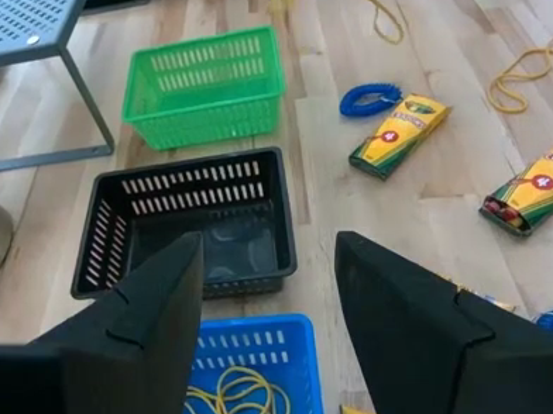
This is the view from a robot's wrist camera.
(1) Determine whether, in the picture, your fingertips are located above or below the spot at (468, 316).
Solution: above
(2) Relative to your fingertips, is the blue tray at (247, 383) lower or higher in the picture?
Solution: lower
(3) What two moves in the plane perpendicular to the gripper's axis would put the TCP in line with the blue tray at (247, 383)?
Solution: 1 mm to the right / 175 mm down
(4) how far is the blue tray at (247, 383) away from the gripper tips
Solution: ~220 mm
